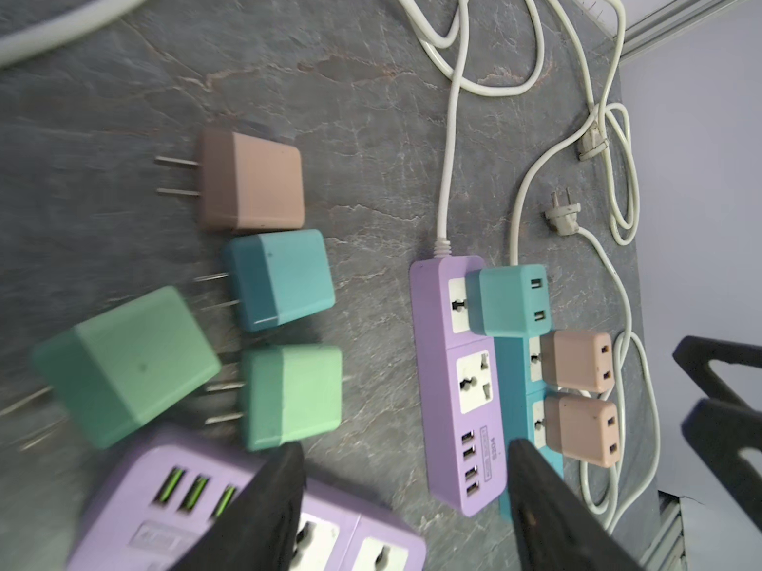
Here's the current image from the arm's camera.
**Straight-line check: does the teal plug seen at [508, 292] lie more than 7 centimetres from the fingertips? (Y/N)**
Y

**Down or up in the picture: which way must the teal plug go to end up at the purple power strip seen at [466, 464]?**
Down

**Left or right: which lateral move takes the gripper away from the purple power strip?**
Left

